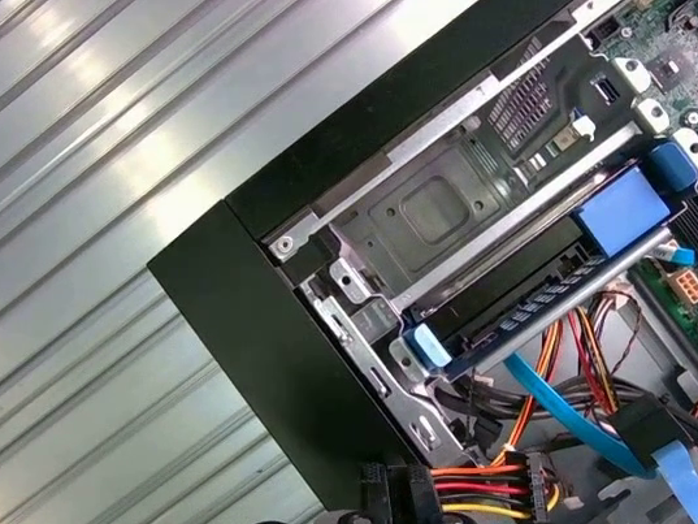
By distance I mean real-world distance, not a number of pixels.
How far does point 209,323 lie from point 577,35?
0.529ft

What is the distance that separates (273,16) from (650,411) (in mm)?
330

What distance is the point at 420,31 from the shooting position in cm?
34.6

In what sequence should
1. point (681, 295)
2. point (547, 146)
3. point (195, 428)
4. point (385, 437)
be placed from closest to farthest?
point (385, 437) → point (547, 146) → point (681, 295) → point (195, 428)

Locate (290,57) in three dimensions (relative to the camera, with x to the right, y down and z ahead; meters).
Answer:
(-0.039, -0.137, 0.353)

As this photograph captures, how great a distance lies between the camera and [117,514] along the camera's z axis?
355mm

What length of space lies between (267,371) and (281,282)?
30 millimetres

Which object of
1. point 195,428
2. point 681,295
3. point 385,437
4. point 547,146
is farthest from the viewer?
point 195,428

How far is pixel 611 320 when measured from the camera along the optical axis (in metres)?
0.32

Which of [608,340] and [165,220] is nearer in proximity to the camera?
[608,340]

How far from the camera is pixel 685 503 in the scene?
0.13m

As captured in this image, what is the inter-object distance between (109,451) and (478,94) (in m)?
0.34

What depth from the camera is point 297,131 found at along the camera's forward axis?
352 mm

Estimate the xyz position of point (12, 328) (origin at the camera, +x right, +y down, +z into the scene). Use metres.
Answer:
(-0.239, 0.047, 0.367)

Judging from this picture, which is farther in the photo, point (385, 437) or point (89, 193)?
point (89, 193)

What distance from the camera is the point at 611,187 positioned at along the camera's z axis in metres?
0.18

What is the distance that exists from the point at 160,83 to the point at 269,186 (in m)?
0.24

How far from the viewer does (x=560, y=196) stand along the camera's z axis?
18.6cm

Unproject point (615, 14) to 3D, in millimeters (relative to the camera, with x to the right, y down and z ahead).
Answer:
(164, -152, 315)

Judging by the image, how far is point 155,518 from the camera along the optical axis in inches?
13.88

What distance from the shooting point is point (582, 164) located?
7.14 inches

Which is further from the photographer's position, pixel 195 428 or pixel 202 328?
pixel 195 428

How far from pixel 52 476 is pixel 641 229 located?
398 millimetres
